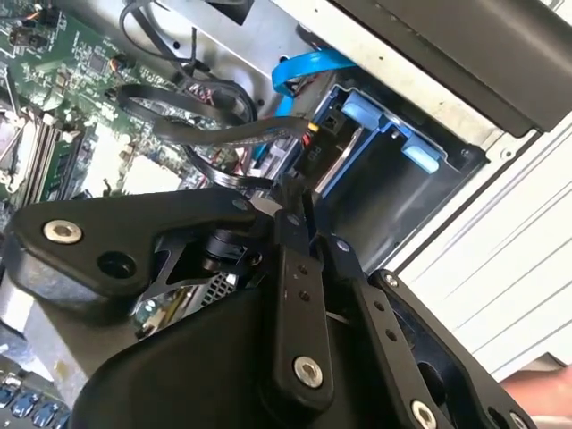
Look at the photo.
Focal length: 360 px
Looking at this photo, what's the depth of the spot at pixel (432,123)? I need it in cm. Tell me briefly.
Roughly 14.6 centimeters.
Looking at this photo, what's the depth of the spot at pixel (199,336)? I need it in cm. Tell me briefly.
Roughly 7.2 centimeters.
Looking at this photo, what's the depth of the spot at pixel (71,326)? I need it in cm. Tell me briefly.
Roughly 6.6 centimeters.
